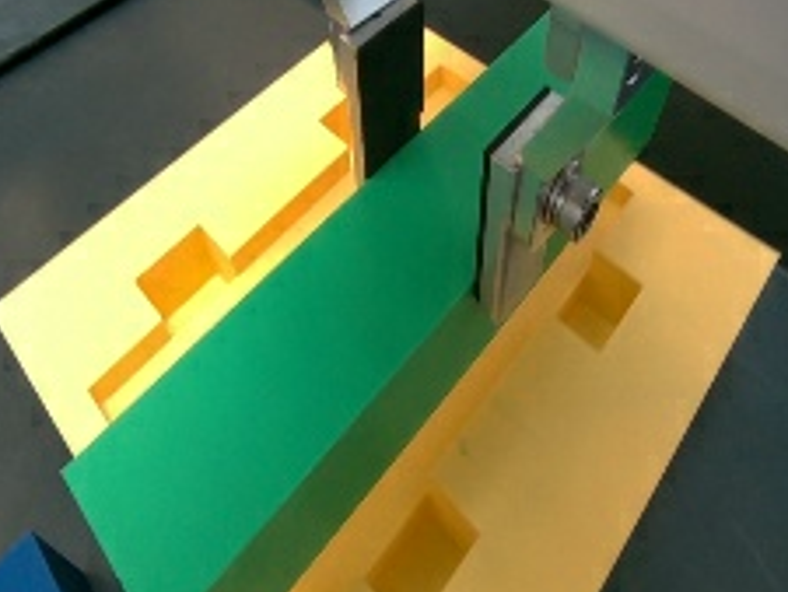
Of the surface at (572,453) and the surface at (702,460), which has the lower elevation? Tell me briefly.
It's the surface at (702,460).
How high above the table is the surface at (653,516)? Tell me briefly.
It's 0.0 cm up.
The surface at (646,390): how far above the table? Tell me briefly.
Its height is 5.5 cm.
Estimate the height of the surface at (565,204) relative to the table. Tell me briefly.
Its height is 14.9 cm.
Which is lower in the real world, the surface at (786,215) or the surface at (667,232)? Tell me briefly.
The surface at (786,215) is lower.
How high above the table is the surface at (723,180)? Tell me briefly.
It's 2.2 cm up.
